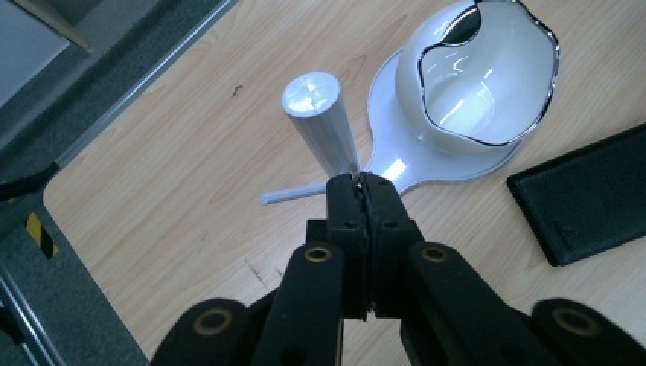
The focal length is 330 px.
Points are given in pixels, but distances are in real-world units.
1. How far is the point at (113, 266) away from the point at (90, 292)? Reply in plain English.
From the point at (113, 266) to the point at (90, 292) it is 32.7 in.
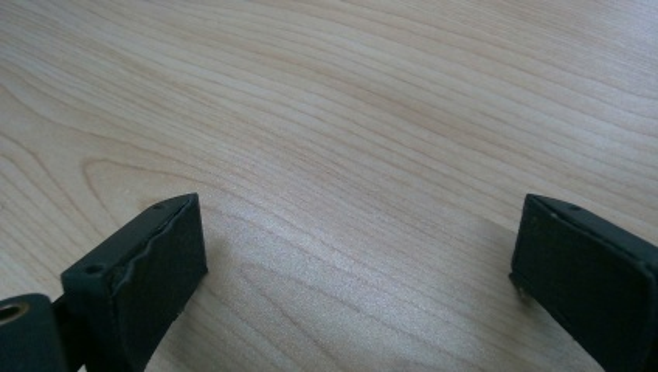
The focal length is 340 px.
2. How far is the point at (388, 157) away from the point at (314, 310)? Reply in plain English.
From the point at (388, 157) to the point at (314, 310) it is 2.1 in.
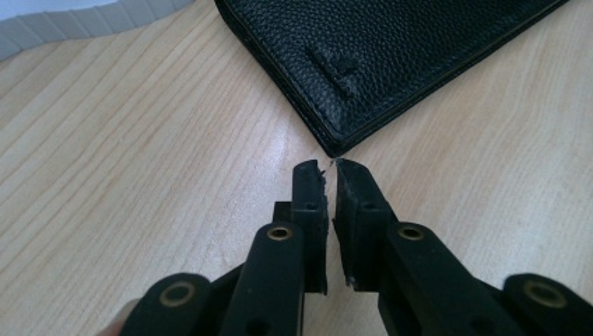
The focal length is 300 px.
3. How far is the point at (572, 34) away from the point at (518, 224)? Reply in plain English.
From the point at (572, 34) to the point at (518, 224) it is 4.1 in.
